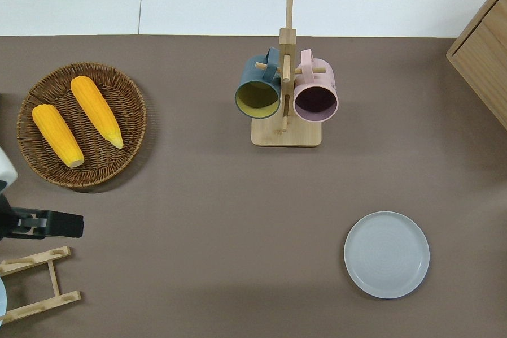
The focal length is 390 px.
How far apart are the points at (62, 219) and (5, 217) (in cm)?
5.5
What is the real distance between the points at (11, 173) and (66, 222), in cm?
11.4
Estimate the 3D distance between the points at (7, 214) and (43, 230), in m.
0.037
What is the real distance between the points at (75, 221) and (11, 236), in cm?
6.4
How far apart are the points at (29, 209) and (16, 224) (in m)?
0.036
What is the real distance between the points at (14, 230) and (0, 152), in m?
0.109
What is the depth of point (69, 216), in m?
0.456
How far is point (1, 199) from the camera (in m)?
0.405
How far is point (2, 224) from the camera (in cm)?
40.0
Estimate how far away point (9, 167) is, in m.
0.351
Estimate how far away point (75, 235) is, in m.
0.467
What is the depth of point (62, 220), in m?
0.445
